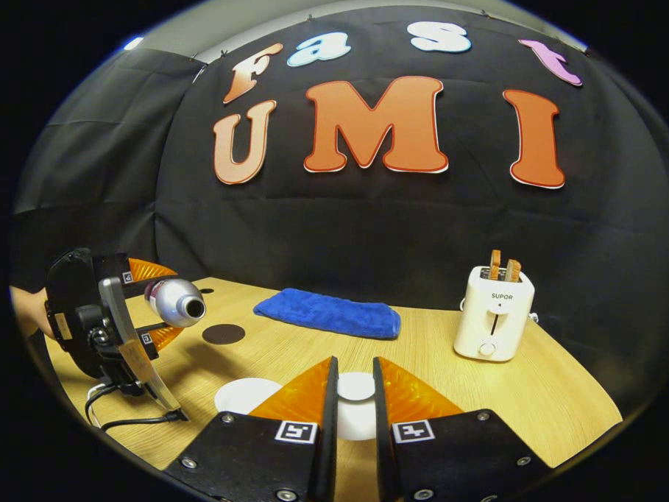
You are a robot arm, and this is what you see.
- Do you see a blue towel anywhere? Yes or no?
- yes
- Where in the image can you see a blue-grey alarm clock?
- I'd need a view that shows the blue-grey alarm clock, and this one doesn't.
